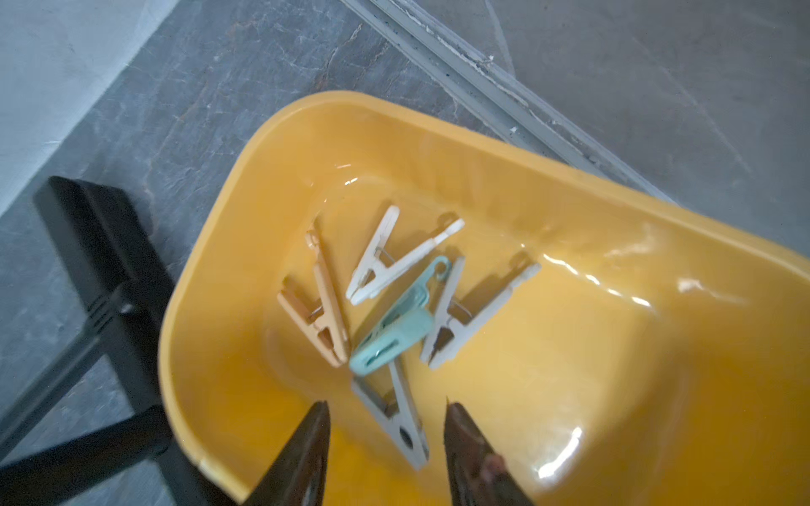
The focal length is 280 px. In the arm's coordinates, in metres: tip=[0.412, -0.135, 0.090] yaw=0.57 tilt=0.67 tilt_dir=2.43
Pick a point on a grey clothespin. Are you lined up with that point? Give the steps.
Grey clothespin: pixel (399, 421)
Spot straight below the gripper: (419, 371)
Offset right in the picture ≈ -0.010 m
Offset up in the picture ≈ -0.023 m
Picture right, in the arm's axes = (cos(yaw), sin(yaw)) = (cos(0.57), sin(0.57)) = (0.842, 0.540)
Picture up, in the arm's axes = (-sin(yaw), cos(yaw)) = (-0.540, 0.842)
Move = offset right * picture right + offset up * picture up = -0.010 * (0.842, 0.540) + (-0.023) * (-0.540, 0.842) = (0.004, -0.025) m
Goal = tip + move = (0.412, -0.135) + (0.004, -0.025) = (0.416, -0.160) m
Distance to move = sqrt(0.004^2 + (-0.025)^2) = 0.025 m
Lined up (within 0.02 m)? 0.025 >= 0.02, so no
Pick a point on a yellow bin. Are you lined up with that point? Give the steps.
Yellow bin: pixel (570, 350)
Spot straight below the gripper: (419, 371)
Offset right in the picture ≈ 0.081 m
Offset up in the picture ≈ 0.013 m
Picture right, in the arm's axes = (cos(yaw), sin(yaw)) = (cos(0.57), sin(0.57)) = (0.842, 0.540)
Picture up, in the arm's axes = (-sin(yaw), cos(yaw)) = (-0.540, 0.842)
Move = offset right * picture right + offset up * picture up = 0.081 * (0.842, 0.540) + 0.013 * (-0.540, 0.842) = (0.061, 0.055) m
Goal = tip + move = (0.412, -0.135) + (0.061, 0.055) = (0.473, -0.080) m
Distance to move = sqrt(0.061^2 + 0.055^2) = 0.082 m
Lined up (within 0.02 m)? 0.082 >= 0.02, so no
